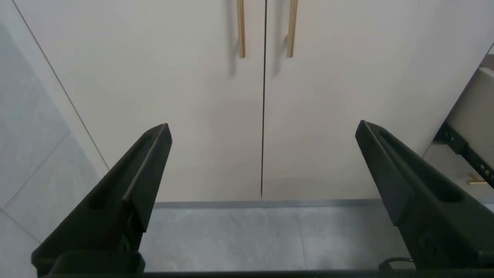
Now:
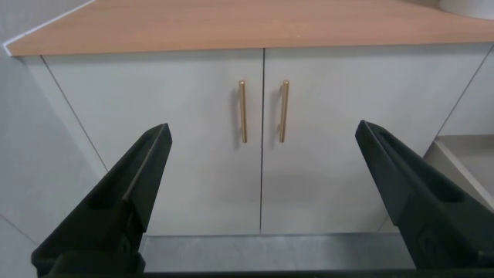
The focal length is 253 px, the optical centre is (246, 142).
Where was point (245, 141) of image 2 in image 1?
[243, 56]
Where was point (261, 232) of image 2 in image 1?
[262, 199]
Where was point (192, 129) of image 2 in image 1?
[177, 41]
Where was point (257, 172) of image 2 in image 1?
[258, 110]
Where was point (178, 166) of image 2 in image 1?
[162, 100]
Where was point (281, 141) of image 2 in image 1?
[289, 57]
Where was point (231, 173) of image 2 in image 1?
[226, 111]
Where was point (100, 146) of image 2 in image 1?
[64, 69]
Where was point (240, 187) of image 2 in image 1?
[238, 132]
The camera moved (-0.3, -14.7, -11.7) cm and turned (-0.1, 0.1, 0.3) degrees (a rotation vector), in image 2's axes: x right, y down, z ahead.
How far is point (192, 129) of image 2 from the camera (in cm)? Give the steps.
Same point in image 1: (177, 41)
Lens distortion: small
With the camera's turn undone = (177, 41) rotated by (0.1, -0.1, -0.3) degrees = (176, 41)
Disparity in y = 41 - 129 = -88 px
Pixels from centre = 41 - 142 = -101 px
Depth = (focal length * move down - pixels from centre * move ahead) / disparity = (253 * (-14.7) - (-101) * (-11.7)) / (-88) = (-3719.1 - 1181.7) / (-88) = -4900.8 / (-88) = 55.7 cm
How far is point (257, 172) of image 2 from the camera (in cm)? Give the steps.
Same point in image 1: (258, 110)
Lens distortion: small
With the camera's turn undone = (258, 110) rotated by (0.1, -0.1, -0.3) degrees = (257, 109)
Disparity in y = 109 - 172 = -63 px
Pixels from centre = 109 - 142 = -33 px
Depth = (focal length * move down - pixels from centre * move ahead) / disparity = (253 * (-14.7) - (-33) * (-11.7)) / (-63) = (-3719.1 - 386.1) / (-63) = -4105.2 / (-63) = 65.2 cm
